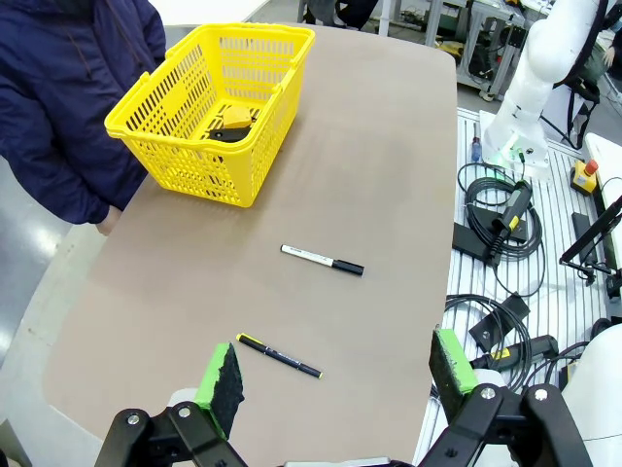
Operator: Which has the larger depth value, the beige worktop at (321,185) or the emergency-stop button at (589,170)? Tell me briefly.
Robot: It's the emergency-stop button.
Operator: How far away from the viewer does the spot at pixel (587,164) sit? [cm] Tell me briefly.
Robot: Maybe 78.0 centimeters.
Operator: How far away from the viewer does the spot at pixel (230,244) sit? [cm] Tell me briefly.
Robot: Roughly 57.4 centimeters from the viewpoint.
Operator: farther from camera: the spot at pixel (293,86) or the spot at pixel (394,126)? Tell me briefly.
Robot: The spot at pixel (394,126) is the farther one.
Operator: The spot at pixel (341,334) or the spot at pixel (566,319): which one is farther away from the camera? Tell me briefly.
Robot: The spot at pixel (566,319), it's more distant.
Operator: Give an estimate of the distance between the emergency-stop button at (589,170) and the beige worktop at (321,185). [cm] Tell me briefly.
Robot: That's roughly 80.7 centimeters.
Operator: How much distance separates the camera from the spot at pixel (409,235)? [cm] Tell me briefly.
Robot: 58.6 centimeters or so.
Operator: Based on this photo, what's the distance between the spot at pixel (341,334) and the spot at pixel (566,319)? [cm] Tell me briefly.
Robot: I'd say 56.6 centimeters.
